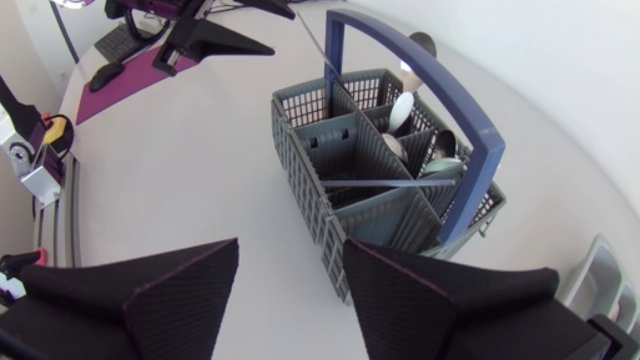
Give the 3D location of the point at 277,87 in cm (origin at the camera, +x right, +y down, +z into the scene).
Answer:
(-7.8, -17.4, 51.0)

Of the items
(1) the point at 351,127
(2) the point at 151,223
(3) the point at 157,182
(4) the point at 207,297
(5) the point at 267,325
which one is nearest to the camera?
(4) the point at 207,297

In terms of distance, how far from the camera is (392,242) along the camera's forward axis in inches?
10.63

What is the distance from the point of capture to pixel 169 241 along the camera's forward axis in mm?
317

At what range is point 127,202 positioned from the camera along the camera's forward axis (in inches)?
13.85

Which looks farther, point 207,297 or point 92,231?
point 92,231

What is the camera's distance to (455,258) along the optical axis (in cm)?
30.1

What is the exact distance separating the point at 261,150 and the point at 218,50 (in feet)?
0.639

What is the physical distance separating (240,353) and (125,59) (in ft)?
2.845

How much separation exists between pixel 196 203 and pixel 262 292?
0.153 m

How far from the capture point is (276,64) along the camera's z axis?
1.864 feet

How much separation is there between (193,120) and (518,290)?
50.7cm

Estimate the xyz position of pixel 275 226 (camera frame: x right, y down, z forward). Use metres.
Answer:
(-0.053, 0.055, 0.333)

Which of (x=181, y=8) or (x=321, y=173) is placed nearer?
(x=181, y=8)

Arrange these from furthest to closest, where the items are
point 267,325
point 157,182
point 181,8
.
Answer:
point 157,182
point 267,325
point 181,8

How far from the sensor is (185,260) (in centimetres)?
6.9

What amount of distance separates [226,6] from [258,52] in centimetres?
88.8

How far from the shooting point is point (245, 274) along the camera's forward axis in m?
0.295

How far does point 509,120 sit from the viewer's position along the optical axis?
1.499 feet

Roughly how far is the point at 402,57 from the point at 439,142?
0.116 m

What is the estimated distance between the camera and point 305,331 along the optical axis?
0.257 m

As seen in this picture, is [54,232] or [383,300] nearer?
[383,300]

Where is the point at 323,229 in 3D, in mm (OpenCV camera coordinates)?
(3, 42, 238)
